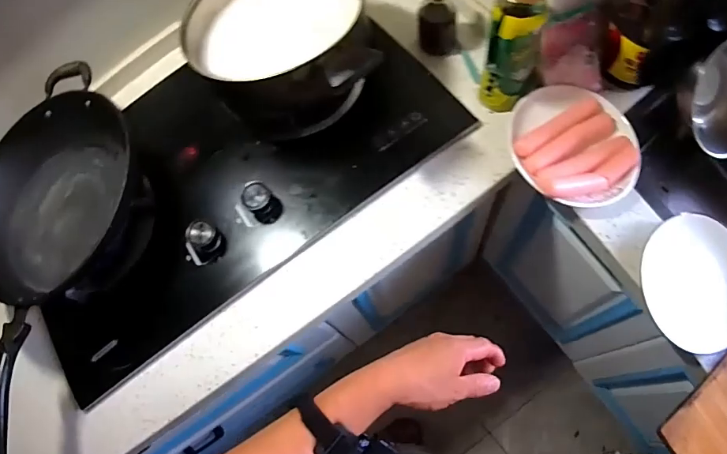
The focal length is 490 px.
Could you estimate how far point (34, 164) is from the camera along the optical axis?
653 millimetres

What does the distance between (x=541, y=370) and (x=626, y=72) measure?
82.3 cm

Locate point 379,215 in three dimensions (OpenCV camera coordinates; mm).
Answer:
(22, -16, 666)

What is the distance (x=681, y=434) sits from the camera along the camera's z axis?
0.486 meters

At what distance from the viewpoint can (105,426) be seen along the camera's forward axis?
59.8 cm

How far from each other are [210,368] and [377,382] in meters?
0.305

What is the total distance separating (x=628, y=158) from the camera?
627 millimetres

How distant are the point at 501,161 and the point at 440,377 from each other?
367 mm

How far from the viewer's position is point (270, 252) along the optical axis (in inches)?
26.32

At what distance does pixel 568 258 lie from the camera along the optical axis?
2.718 feet

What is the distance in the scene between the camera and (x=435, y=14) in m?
0.666

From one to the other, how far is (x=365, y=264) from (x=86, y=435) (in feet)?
1.644

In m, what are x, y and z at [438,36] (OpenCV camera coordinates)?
(0.115, -0.296, 0.707)

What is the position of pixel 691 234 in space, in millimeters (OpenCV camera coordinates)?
(456, 10, 563)

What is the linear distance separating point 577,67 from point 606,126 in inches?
3.93

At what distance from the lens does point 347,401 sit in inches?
15.77

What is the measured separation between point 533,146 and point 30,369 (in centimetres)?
85.9

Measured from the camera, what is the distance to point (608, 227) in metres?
0.621
